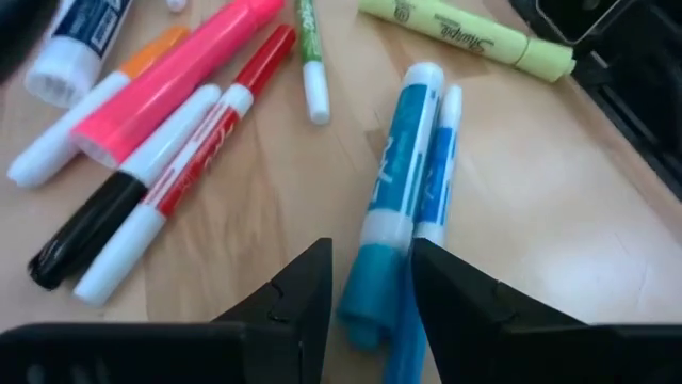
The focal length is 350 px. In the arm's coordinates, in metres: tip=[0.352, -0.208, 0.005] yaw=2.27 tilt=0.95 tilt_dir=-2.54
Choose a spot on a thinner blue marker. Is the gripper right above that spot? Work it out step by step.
Thinner blue marker: at (436, 182)
Where the gripper would land: (375, 255)
Error right in the image: about 0.024 m
Error up in the image: about 0.029 m
Image right, in the arm's axes = (cos(yaw), sin(yaw)) = (cos(2.27), sin(2.27)) = (-0.644, 0.765)
Image up, in the arm's axes = (-sin(yaw), cos(yaw)) = (-0.765, -0.644)
Move = error right * image right + error up * image up = 0.024 * (-0.644, 0.765) + 0.029 * (-0.765, -0.644) = (-0.038, 0.000) m
Target = tip + move = (0.352, -0.208) + (-0.038, 0.000) = (0.314, -0.208) m
Distance to move = sqrt((-0.038)^2 + 0.000^2) = 0.038 m
Lined up (within 0.02 m)? 0.038 >= 0.02, so no
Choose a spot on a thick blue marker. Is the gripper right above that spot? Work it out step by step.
Thick blue marker: at (389, 203)
Where the gripper would land: (375, 255)
Error right in the image: about 0.004 m
Error up in the image: about 0.016 m
Image right, in the arm's axes = (cos(yaw), sin(yaw)) = (cos(2.27), sin(2.27)) = (-0.644, 0.765)
Image up, in the arm's axes = (-sin(yaw), cos(yaw)) = (-0.765, -0.644)
Move = error right * image right + error up * image up = 0.004 * (-0.644, 0.765) + 0.016 * (-0.765, -0.644) = (-0.015, -0.007) m
Target = tip + move = (0.352, -0.208) + (-0.015, -0.007) = (0.337, -0.215) m
Distance to move = sqrt((-0.015)^2 + (-0.007)^2) = 0.017 m
Lined up (within 0.02 m)? 0.017 < 0.02, so yes
